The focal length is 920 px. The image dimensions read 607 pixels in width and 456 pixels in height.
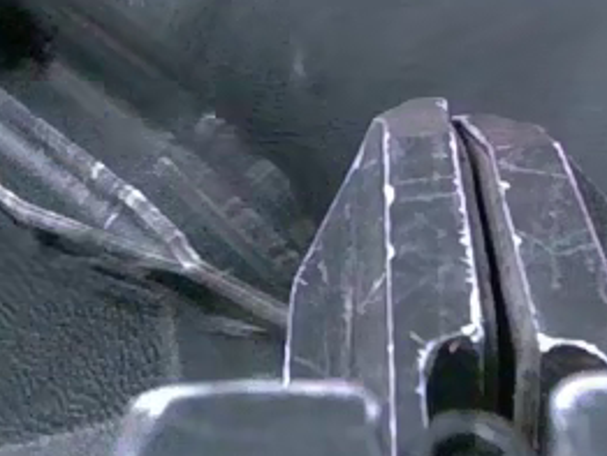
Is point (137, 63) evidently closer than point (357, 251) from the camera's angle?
No

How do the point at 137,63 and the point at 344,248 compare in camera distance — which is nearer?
the point at 344,248

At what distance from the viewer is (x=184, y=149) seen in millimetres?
123

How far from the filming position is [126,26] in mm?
145

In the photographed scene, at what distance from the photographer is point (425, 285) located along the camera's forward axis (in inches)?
2.60

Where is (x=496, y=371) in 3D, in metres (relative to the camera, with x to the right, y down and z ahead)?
(0.014, 0.010, 0.065)

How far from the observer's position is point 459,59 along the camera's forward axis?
0.151m

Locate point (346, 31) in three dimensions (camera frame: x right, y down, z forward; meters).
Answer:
(0.008, -0.036, 0.163)

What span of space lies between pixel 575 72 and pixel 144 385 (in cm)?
8.5

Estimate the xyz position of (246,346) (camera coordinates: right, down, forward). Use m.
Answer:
(-0.007, 0.015, 0.122)

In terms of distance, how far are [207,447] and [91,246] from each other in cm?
7.3

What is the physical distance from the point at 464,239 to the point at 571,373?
0.043ft

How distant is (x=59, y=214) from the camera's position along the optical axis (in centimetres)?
11.6

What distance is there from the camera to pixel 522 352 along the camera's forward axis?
64 mm

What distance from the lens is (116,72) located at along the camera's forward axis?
12.6cm

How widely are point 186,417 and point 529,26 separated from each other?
0.390 feet

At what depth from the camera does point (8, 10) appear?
5.08 inches

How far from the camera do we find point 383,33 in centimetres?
16.0

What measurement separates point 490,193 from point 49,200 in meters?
0.062
